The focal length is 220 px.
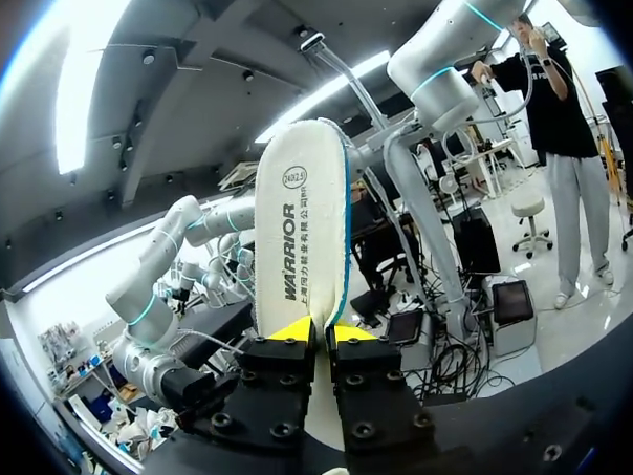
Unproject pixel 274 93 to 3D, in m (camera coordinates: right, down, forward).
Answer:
(-0.839, -2.762, 3.567)

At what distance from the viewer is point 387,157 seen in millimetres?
762

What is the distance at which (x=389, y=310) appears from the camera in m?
1.841

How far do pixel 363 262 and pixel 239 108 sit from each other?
3617 mm

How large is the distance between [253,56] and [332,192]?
3.713m

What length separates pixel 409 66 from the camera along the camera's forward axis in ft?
0.929

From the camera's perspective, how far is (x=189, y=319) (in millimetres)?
1744

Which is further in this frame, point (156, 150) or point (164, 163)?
point (164, 163)

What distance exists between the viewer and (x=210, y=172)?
16.418 feet

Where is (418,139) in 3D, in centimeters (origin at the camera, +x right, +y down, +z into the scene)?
(39.0, -37.7, 73.0)

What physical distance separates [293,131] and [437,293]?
4.310ft

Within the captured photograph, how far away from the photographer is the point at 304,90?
12.635ft

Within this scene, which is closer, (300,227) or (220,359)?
(300,227)

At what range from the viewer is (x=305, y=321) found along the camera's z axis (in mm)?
107

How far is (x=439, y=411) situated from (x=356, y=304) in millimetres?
1926

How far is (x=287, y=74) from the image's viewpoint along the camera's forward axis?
3.198 meters

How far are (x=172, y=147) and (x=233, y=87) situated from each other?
1.648m

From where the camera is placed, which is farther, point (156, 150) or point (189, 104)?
point (156, 150)

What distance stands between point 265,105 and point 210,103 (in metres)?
1.205

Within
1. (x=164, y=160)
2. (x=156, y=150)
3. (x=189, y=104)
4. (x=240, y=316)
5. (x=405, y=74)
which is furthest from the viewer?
(x=164, y=160)

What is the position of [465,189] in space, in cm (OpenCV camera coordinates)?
(335.0, -109.6, 408.5)

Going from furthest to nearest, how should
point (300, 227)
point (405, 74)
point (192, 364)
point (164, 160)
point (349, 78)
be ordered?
point (164, 160)
point (192, 364)
point (349, 78)
point (405, 74)
point (300, 227)

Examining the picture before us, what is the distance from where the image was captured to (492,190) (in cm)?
281.1
